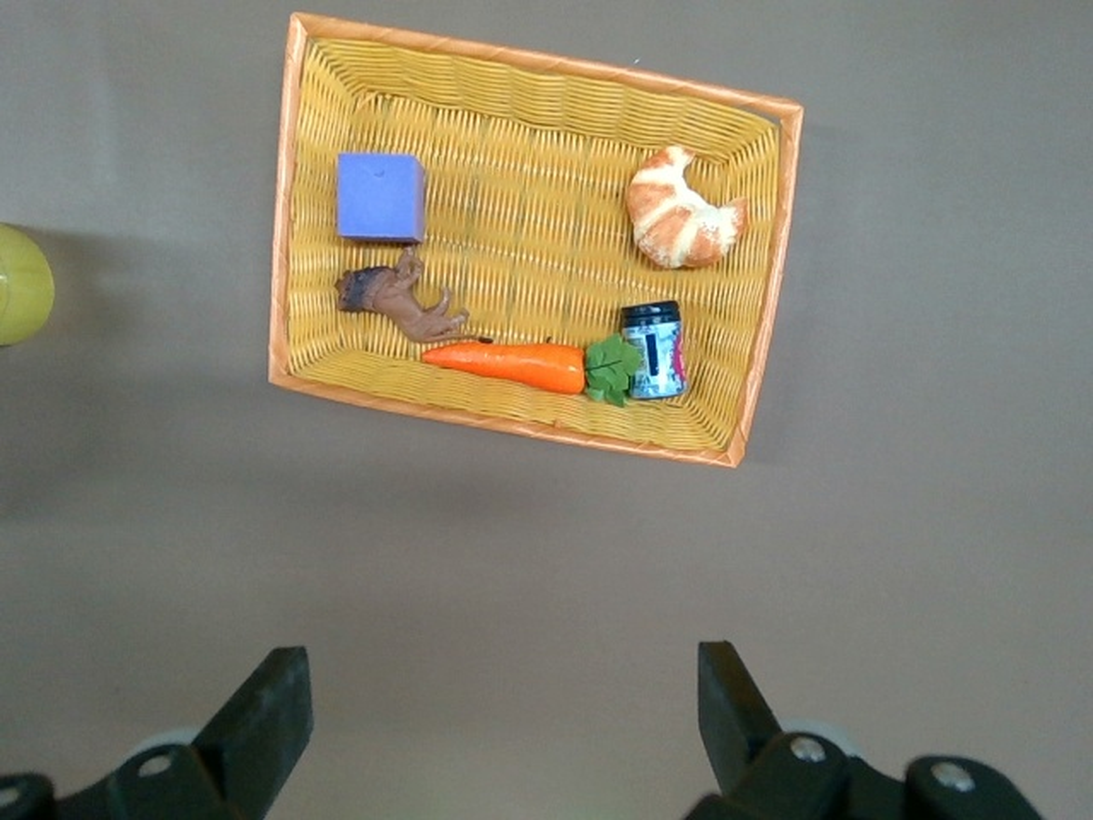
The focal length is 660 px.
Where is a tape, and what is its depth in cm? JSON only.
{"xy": [21, 284], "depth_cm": 55.5}
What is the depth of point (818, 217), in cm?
56.7
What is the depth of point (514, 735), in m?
0.64
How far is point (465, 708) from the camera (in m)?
0.64
